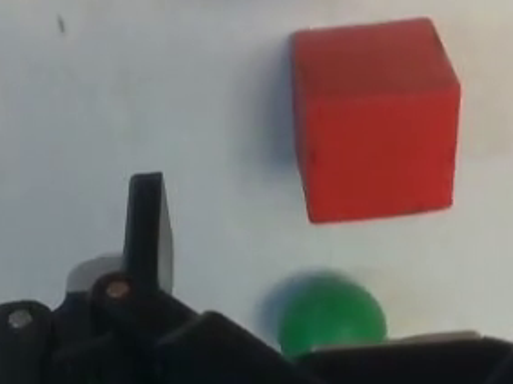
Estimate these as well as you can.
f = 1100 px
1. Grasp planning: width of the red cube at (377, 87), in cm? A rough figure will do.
Approx. 5 cm
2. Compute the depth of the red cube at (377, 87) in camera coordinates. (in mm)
Approx. 354 mm
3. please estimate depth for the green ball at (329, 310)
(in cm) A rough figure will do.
Approx. 44 cm
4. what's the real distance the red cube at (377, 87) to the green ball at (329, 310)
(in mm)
Approx. 108 mm
